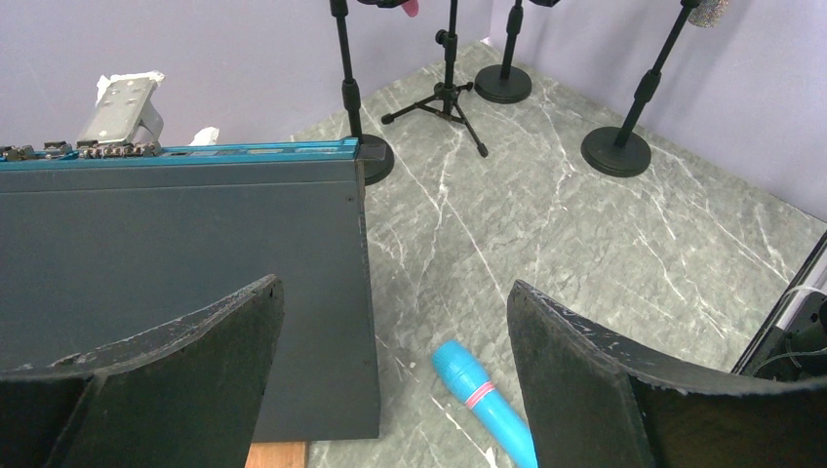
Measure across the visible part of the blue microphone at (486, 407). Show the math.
Physical span ~ 3.2 cm
Edge pixels: (476, 416), (501, 397)
Span in the image = sqrt((501 - 476)**2 + (416 - 397)**2) = 31 px
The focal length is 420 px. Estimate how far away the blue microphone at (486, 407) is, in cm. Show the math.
Depth = focal length * physical span / span in the image = 420 * 3.2 / 31 = 43.4 cm
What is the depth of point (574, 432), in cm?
8.8
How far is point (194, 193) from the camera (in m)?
0.30
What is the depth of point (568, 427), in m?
0.09
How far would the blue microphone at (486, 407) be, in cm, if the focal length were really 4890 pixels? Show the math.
Depth = focal length * physical span / span in the image = 4890 * 3.2 / 31 = 504.8 cm
